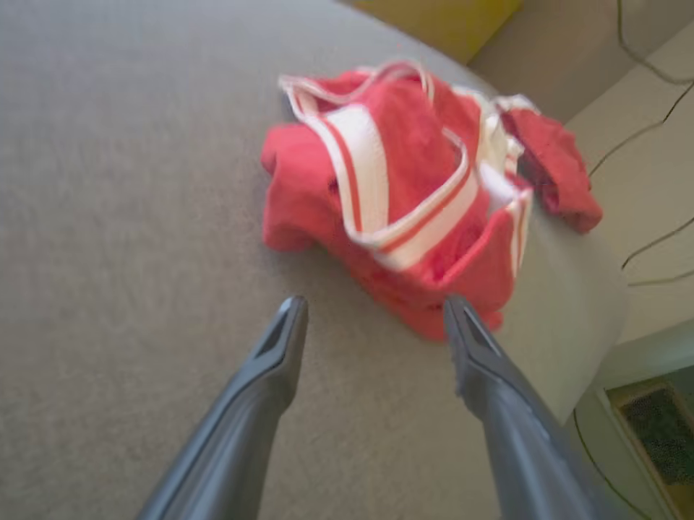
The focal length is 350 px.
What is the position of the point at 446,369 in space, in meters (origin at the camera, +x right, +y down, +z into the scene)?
(0.056, 0.062, 0.194)

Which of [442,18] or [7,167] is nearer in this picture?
[7,167]

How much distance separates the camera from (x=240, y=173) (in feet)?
0.56

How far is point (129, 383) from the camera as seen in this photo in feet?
0.36

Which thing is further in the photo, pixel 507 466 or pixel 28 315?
pixel 28 315

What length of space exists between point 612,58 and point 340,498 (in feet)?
2.94

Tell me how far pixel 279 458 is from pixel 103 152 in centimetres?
13.3

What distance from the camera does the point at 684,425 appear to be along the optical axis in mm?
590

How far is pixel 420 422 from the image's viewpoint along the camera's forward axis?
171 millimetres

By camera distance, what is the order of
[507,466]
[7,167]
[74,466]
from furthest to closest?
[7,167] → [74,466] → [507,466]

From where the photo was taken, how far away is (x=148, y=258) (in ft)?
0.43

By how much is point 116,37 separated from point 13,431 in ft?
0.56

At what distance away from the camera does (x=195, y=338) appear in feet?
0.42

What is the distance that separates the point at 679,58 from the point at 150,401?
1.08 meters

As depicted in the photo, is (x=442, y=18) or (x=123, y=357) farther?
(x=442, y=18)

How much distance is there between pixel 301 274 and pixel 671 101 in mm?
967

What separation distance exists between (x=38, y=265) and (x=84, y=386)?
0.04m

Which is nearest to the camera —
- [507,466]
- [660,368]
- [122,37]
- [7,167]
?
[507,466]

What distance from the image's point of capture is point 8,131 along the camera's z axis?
12.5 cm

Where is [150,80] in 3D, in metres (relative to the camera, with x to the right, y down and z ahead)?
(-0.090, -0.082, 0.169)

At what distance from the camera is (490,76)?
2.447ft

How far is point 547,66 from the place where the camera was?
66.4 centimetres

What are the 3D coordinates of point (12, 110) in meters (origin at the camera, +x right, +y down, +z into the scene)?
(-0.118, -0.053, 0.129)
